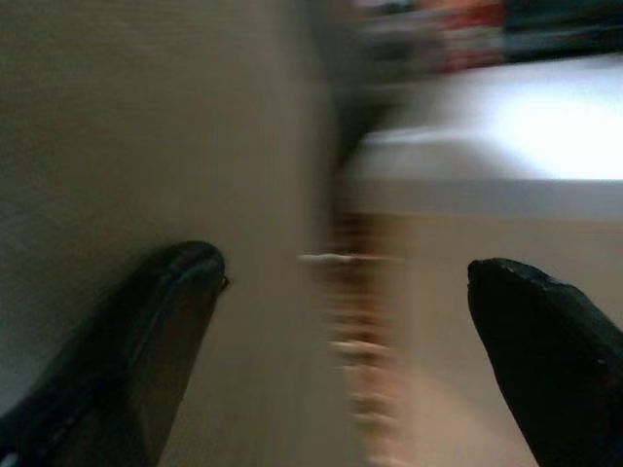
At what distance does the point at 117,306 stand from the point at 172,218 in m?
0.04

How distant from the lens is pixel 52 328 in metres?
0.07

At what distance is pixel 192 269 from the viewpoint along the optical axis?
0.270ft

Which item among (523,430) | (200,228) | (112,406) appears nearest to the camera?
(112,406)

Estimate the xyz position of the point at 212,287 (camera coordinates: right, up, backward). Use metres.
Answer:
(-0.024, -0.014, -0.093)

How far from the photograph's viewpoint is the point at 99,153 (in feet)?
0.26

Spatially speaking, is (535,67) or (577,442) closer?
(577,442)

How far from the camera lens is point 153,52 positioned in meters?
0.09

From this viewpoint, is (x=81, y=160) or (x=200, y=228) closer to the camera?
(x=81, y=160)

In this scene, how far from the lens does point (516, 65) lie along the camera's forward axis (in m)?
0.87

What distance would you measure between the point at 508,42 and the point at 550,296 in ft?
3.41

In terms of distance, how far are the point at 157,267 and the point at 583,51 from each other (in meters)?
1.08

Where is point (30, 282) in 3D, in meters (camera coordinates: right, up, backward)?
(-0.049, -0.009, -0.068)

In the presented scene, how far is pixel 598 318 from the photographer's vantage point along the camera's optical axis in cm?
6.7

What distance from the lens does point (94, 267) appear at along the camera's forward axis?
0.252ft

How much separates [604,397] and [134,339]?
0.238ft

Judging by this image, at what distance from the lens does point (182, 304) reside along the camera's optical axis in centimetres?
7.8

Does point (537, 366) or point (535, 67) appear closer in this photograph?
point (537, 366)

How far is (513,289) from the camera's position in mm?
82

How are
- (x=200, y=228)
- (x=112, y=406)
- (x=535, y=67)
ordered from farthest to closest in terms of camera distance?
(x=535, y=67) > (x=200, y=228) > (x=112, y=406)

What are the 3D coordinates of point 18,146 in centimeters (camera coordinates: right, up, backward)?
(-5.1, 1.4, -6.8)

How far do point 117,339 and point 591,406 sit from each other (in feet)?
0.25
